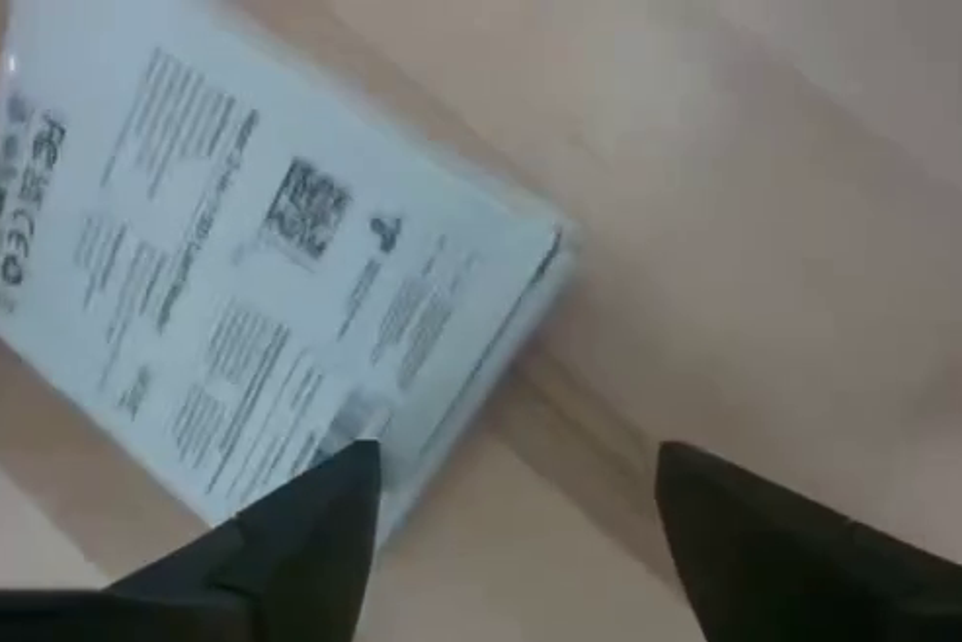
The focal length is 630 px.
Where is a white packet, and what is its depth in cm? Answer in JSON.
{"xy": [270, 281], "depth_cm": 13.1}
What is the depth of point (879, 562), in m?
0.064
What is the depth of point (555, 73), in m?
0.121
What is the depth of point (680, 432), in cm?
12.1
